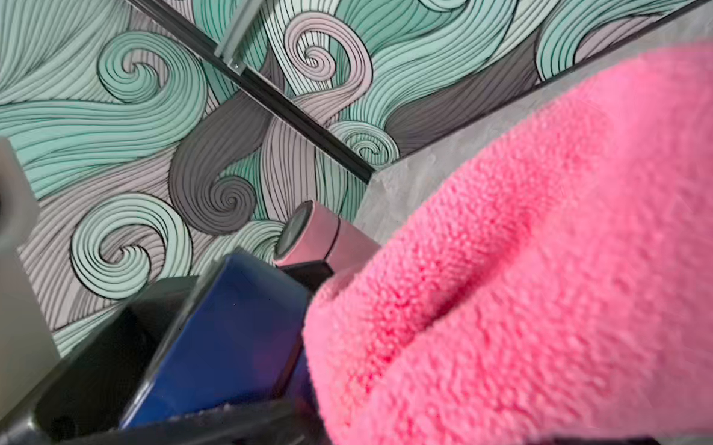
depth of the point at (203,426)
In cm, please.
Roughly 9.3 centimetres.

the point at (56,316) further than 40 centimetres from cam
Yes.

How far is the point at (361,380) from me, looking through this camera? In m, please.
Roughly 0.072 metres.

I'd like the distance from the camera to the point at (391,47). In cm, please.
Roughly 66.7 centimetres.

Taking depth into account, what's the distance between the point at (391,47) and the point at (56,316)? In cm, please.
Roughly 64.8 centimetres.

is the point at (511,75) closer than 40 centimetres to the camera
No.

